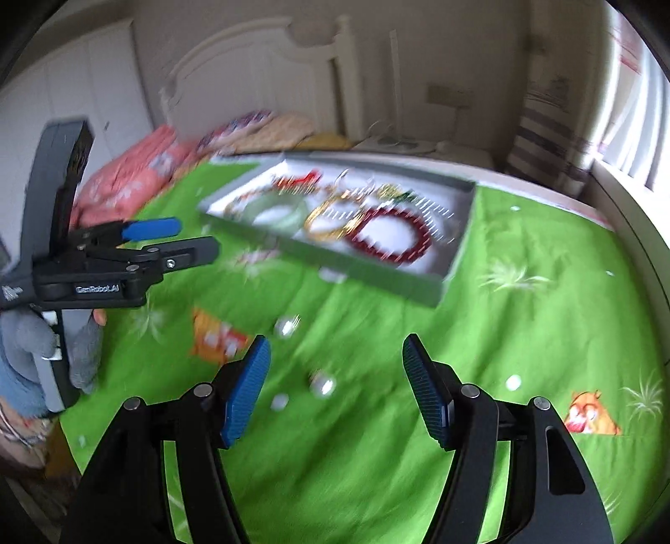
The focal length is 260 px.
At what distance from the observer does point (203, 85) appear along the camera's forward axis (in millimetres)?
1063

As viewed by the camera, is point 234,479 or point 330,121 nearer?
point 234,479

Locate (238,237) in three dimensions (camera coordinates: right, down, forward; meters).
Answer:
(-0.106, -0.043, 0.261)

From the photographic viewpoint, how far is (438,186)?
276 mm

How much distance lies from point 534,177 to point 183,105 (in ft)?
6.369

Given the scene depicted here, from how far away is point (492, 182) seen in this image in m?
0.310

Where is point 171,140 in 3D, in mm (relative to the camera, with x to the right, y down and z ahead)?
(-848, -696, 980)

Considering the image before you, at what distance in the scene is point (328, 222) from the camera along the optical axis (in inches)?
10.38

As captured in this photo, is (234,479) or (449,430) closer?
(449,430)

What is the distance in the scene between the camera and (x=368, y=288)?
7.75 inches

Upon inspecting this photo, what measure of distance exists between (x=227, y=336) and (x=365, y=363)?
0.104 meters

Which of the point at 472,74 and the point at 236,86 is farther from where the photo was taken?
the point at 236,86

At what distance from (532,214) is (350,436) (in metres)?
0.313

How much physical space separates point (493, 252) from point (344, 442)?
0.202 meters

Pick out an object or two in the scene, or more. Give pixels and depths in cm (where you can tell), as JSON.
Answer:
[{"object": "tray", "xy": [377, 278], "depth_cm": 18.5}, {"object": "red bracelet", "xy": [394, 234]}, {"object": "green bedcover", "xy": [524, 335], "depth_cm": 14.5}, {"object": "gold bangle", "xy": [329, 222]}, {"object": "white headboard", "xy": [272, 67], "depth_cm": 87.2}]

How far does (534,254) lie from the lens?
200 millimetres

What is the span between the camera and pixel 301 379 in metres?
0.150

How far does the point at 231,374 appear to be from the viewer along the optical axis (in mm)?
84
